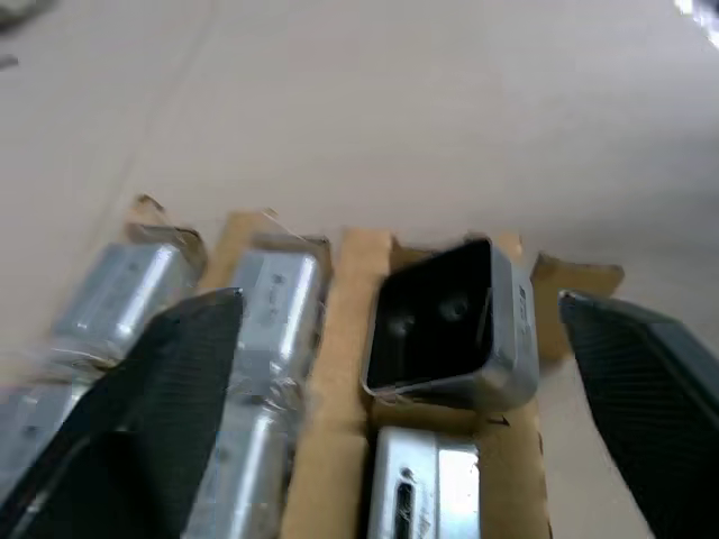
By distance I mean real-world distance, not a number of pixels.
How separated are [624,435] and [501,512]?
1.63 inches

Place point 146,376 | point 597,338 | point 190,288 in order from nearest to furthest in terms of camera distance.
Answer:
point 146,376 → point 597,338 → point 190,288

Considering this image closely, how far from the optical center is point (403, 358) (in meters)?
0.120

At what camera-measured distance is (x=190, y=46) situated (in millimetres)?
314

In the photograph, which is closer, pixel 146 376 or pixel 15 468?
pixel 146 376

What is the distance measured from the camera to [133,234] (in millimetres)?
159

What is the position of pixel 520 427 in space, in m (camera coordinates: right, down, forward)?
(0.042, 0.041, 0.115)

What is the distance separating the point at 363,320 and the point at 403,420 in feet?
0.105

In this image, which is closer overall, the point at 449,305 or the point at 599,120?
the point at 449,305

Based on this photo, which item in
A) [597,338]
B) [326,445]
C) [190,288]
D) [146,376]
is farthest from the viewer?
[190,288]

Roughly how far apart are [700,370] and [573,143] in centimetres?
20.2

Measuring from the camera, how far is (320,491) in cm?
10.5

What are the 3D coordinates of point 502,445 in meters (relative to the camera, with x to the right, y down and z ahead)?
(0.036, 0.045, 0.113)

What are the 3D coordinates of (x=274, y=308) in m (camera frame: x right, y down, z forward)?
(-0.024, 0.011, 0.126)

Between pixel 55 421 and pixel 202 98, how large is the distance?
0.727 feet

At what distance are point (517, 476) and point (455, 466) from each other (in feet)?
0.060

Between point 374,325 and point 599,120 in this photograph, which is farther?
point 599,120

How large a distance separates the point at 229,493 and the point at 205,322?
0.145 feet

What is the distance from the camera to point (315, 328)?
0.130 metres

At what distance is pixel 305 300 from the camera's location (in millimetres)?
129

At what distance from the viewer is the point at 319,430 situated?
11.4 centimetres

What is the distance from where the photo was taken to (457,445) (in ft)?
0.348

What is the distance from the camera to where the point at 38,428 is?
0.106 metres
